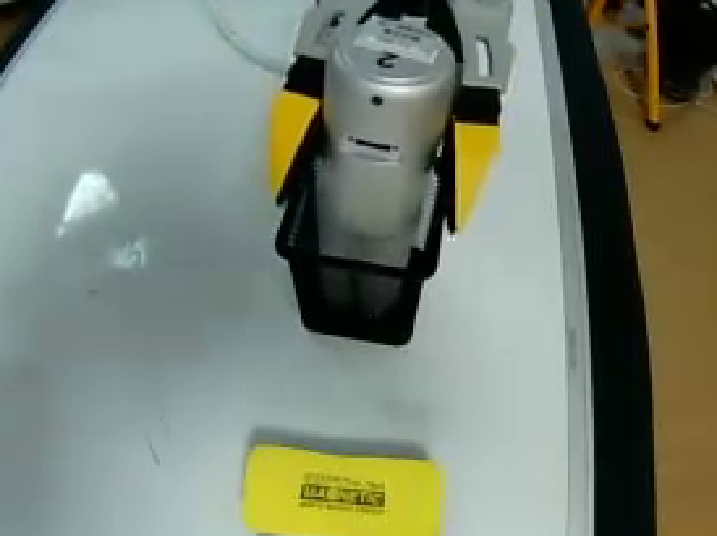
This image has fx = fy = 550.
camera to point (142, 532) distance pls
I need it in millimetres. Answer in a sentence.
I'd estimate 288 mm.

For this image, determine the depth of point (194, 367). I need it in millimetres. Tell me briefly.
Around 340 mm.

how far between point (529, 445) and point (194, 367)
I need it in millimetres. Tell me briefly.
approx 217 mm

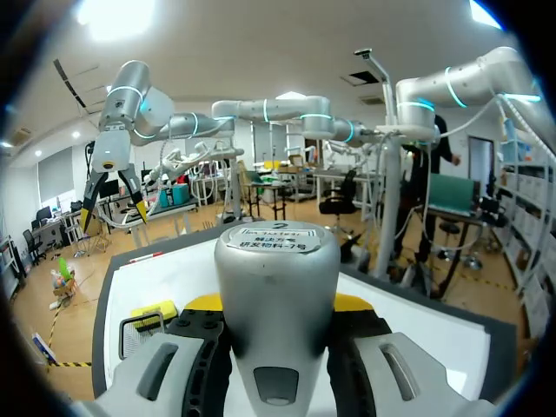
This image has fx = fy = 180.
camera to point (334, 172) distance pls
I need it in millimetres. Answer in a sentence.
I'd estimate 3498 mm.

For this image, determine the depth of point (178, 92). I need it in millimetres. Tell me briefly.
Around 2519 mm.

how far between point (296, 85) and point (261, 64)
I need it in millimetres. Tell me briefly.
approx 1131 mm

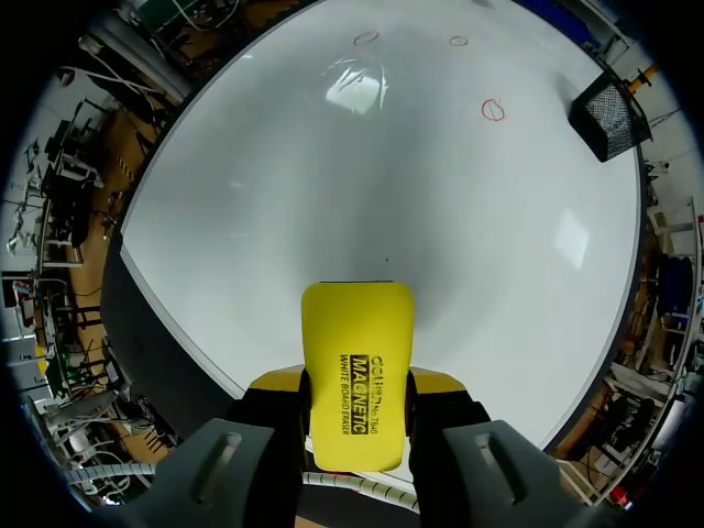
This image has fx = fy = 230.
camera to point (397, 351) distance pls
I need it in millimetres. Answer in a sentence.
I'd estimate 89 mm.

For this image, determine the depth of point (441, 220). I need it in millimetres. Tell me briefly.
Around 154 mm.

how far between point (397, 351) and point (365, 427)
I need it in millimetres. Tell me briefly.
approx 38 mm

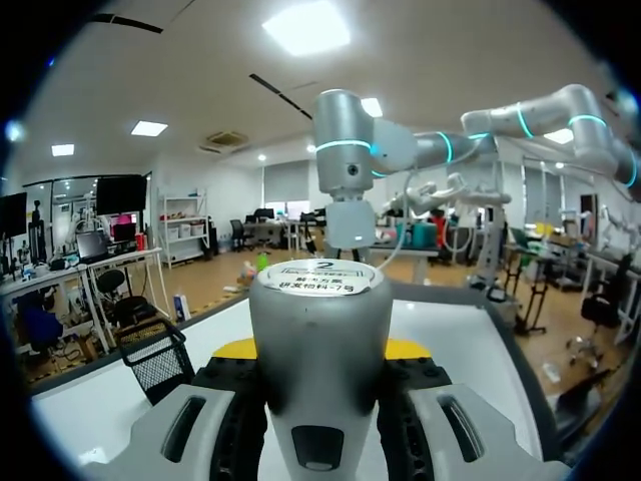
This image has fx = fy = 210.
camera to point (235, 238) distance pls
I need it in millimetres. Answer in a sentence.
I'd estimate 5242 mm.

For this image, determine the depth of point (365, 84). I need it in millimetres. Tell me briefly.
Around 2034 mm.

how far between point (369, 223) and point (451, 96)
I need it in millimetres. Tell me briefly.
approx 3006 mm

